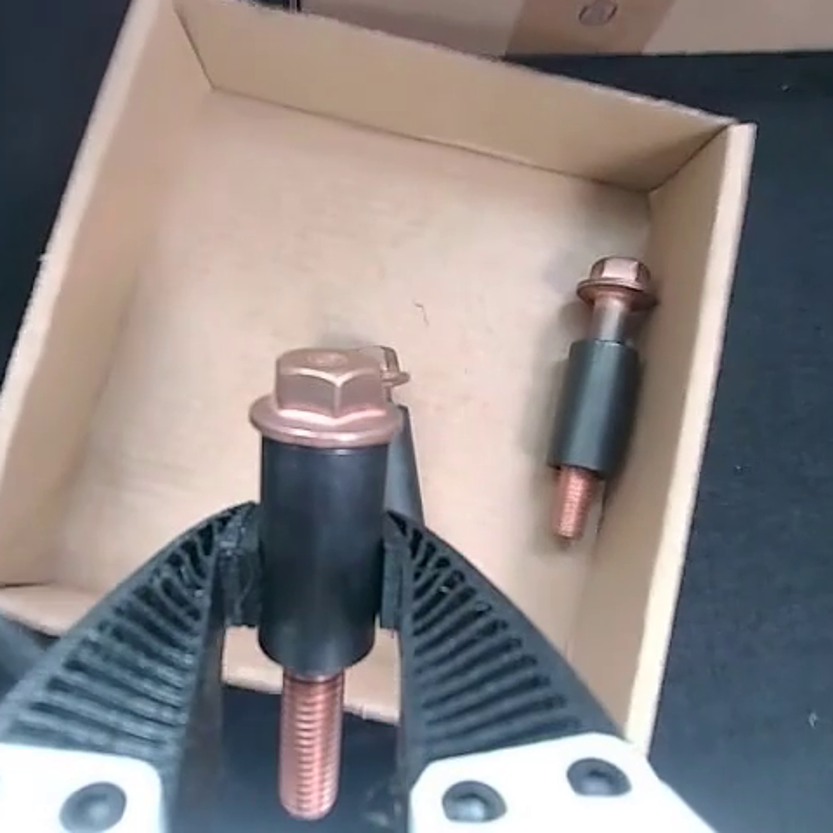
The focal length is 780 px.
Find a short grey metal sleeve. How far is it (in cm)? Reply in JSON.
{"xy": [603, 368], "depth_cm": 20.1}
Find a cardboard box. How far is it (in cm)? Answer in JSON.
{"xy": [294, 181], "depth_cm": 22.9}
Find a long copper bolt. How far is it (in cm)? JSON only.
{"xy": [309, 701], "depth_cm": 12.7}
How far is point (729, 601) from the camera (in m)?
0.213
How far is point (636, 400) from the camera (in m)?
0.204
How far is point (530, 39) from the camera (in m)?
0.221
